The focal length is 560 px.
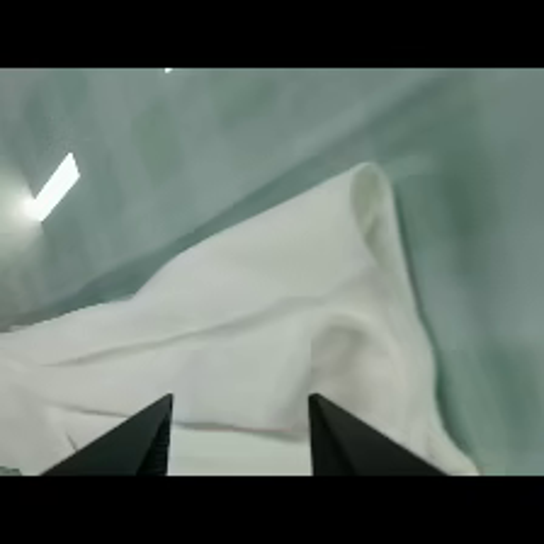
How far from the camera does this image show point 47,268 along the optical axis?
52.4cm

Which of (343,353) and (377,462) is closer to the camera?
(377,462)

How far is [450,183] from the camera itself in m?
0.191

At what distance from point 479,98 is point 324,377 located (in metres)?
0.139

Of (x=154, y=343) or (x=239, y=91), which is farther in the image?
(x=154, y=343)

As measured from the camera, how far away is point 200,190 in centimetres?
30.3

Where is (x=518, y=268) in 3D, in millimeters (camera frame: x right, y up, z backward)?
(92, 11, -182)

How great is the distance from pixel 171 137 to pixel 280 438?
0.584 ft

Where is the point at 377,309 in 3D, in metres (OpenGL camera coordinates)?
(0.059, -0.003, -0.230)

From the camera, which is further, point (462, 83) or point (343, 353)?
point (343, 353)

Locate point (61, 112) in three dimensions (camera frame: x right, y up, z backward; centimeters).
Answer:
(-12.8, 14.0, -40.9)

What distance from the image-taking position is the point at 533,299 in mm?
182

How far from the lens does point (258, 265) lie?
0.280m

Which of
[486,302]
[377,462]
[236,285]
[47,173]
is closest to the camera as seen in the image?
[377,462]

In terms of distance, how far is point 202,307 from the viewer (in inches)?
12.65

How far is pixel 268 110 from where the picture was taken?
9.73 inches

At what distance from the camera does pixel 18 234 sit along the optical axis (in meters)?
0.559

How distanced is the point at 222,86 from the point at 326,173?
0.075 meters

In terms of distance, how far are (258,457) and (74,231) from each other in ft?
0.798

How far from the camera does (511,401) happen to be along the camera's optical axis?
198 mm

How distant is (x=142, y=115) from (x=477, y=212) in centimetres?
21.2

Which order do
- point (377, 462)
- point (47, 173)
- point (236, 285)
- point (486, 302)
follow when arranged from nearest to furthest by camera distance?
1. point (377, 462)
2. point (486, 302)
3. point (236, 285)
4. point (47, 173)

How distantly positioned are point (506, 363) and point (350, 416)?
0.065 metres
